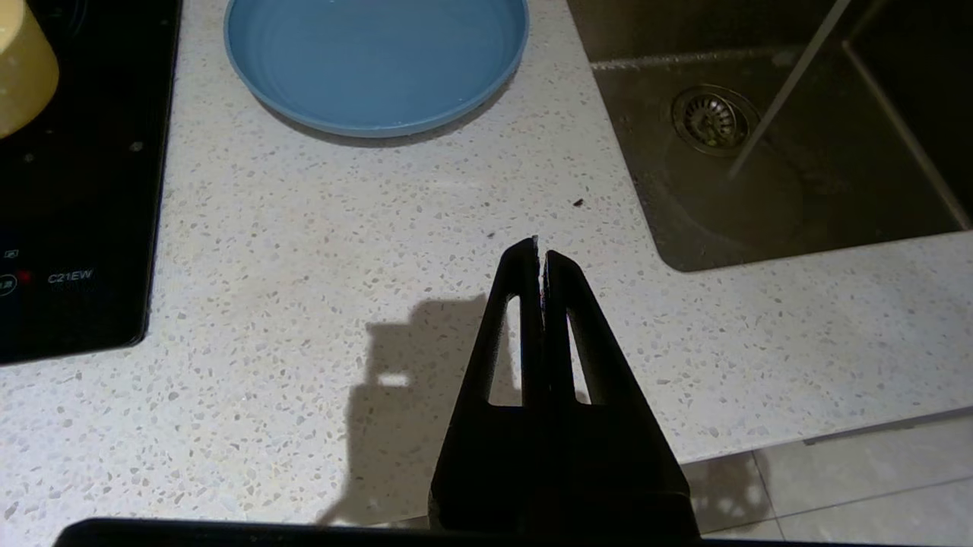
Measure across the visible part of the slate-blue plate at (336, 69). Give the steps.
True span: about 17.4 cm
Edges: (234, 69), (515, 69)
Apparent span = 515 - 234 = 281 px
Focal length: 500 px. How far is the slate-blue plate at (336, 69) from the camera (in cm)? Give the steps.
Depth = focal length * true span / apparent span = 500 * 17.4 / 281 = 31.0 cm
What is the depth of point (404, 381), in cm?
25.8
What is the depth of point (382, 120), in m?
0.320
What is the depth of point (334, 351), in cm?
26.2
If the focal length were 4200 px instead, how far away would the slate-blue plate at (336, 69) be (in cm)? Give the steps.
Depth = focal length * true span / apparent span = 4200 * 17.4 / 281 = 260.1 cm
